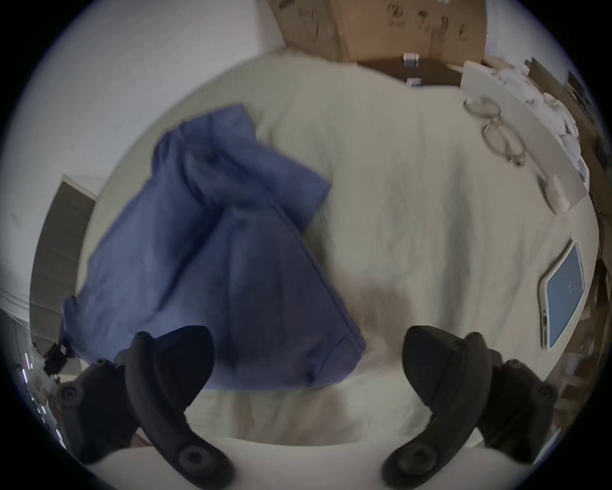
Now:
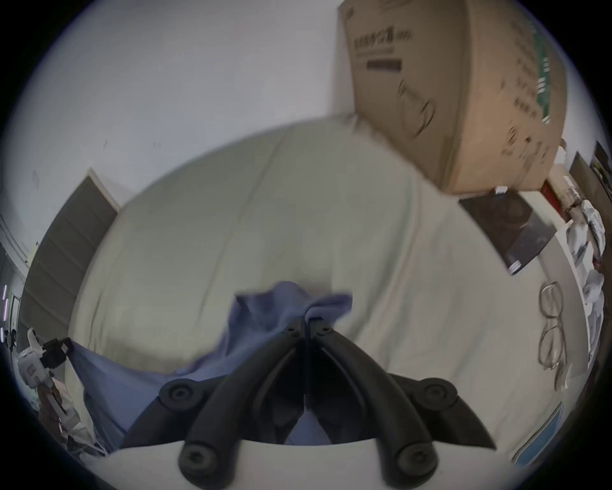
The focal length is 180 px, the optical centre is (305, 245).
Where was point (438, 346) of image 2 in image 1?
[323, 123]
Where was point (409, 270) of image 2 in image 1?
[297, 98]
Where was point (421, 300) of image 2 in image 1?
[305, 107]
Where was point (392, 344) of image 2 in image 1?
[280, 131]
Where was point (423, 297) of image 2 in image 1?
[307, 105]
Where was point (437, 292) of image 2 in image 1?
[320, 101]
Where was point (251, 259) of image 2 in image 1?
hidden
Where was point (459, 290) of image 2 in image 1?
[343, 96]
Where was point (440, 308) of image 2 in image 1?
[323, 106]
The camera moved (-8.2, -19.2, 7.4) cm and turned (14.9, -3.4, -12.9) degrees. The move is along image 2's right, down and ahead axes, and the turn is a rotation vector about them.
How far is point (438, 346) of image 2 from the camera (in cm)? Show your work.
Same point in image 1: (323, 123)
Lens distortion: too large to triangulate
Depth by eye: about 13.8 cm
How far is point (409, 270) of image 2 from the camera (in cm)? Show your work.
Same point in image 1: (297, 98)
Lens distortion: too large to triangulate
Depth by eye: about 19.7 cm
